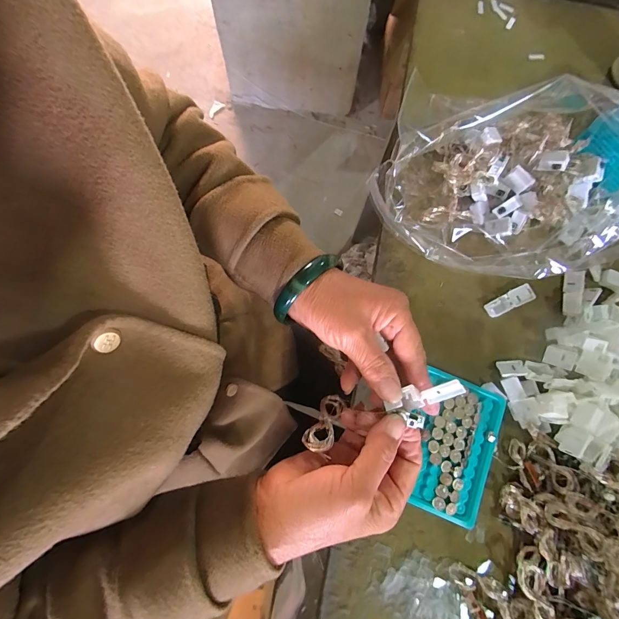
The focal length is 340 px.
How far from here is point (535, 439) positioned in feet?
1.146

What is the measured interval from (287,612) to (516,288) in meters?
0.623

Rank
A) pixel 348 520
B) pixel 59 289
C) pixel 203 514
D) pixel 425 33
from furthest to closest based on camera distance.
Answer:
1. pixel 425 33
2. pixel 203 514
3. pixel 348 520
4. pixel 59 289

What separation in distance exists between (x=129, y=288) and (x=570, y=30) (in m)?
0.657

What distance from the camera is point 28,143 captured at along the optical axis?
15.8cm

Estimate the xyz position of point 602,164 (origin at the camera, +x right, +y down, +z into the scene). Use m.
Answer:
(0.328, -0.162, 0.378)

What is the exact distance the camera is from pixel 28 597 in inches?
8.45

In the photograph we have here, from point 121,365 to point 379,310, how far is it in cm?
17.2

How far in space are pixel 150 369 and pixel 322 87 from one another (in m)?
1.201

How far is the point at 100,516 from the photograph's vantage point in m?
0.222

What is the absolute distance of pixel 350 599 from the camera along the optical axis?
32.1 cm

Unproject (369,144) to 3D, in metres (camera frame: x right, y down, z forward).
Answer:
(0.213, -0.588, 1.202)

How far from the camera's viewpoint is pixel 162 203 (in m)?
0.197

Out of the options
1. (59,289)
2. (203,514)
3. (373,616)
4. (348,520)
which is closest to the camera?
(59,289)

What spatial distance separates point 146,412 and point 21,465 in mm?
58

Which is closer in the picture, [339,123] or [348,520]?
[348,520]

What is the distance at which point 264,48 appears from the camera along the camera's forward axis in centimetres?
102.8

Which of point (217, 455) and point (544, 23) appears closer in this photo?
point (217, 455)

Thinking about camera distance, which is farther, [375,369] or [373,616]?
[373,616]

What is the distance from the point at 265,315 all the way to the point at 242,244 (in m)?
0.243

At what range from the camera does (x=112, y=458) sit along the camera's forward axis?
7.01 inches

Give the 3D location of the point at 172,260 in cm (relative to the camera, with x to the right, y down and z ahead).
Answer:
(-8.6, -3.0, 21.0)

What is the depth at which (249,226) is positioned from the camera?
25.8cm
